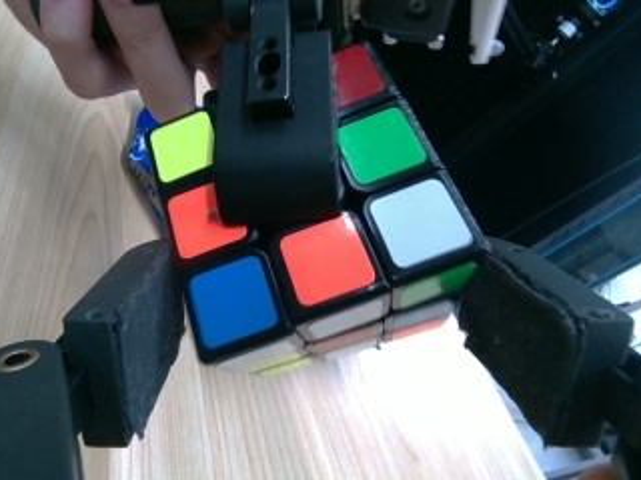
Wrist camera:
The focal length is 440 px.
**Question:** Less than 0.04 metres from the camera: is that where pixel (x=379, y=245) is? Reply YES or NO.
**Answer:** NO

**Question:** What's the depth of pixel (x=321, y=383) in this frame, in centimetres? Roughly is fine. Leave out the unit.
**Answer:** 26

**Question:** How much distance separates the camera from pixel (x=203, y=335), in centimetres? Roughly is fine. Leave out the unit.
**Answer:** 9

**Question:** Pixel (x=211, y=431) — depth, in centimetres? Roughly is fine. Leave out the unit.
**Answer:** 18

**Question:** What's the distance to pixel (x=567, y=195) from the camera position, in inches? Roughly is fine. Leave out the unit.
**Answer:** 50

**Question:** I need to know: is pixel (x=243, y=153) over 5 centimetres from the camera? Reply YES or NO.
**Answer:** YES

